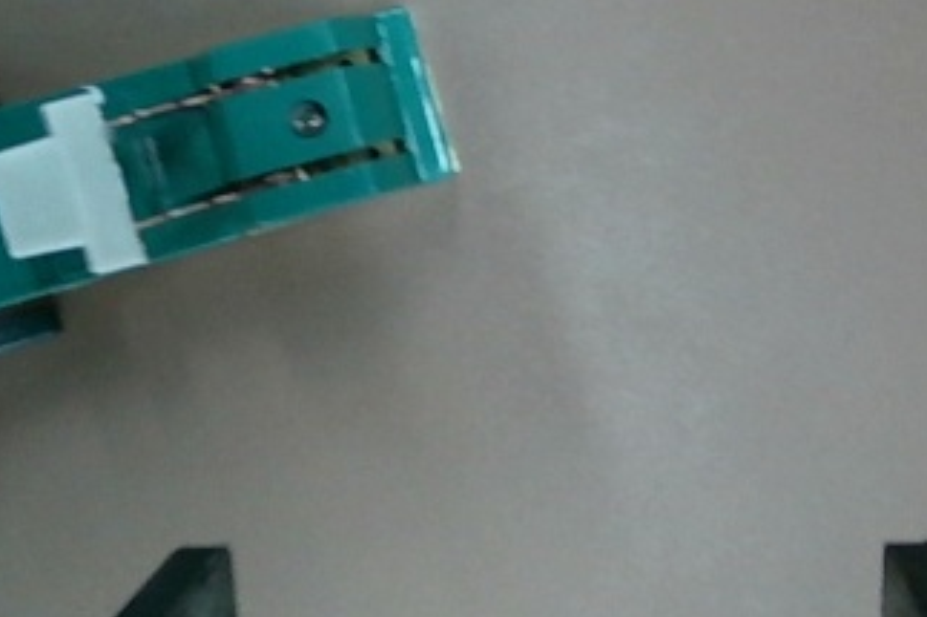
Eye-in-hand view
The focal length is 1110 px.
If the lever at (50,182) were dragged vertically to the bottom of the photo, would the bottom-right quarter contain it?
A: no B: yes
A
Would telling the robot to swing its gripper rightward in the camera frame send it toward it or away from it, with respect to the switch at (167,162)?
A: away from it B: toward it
A
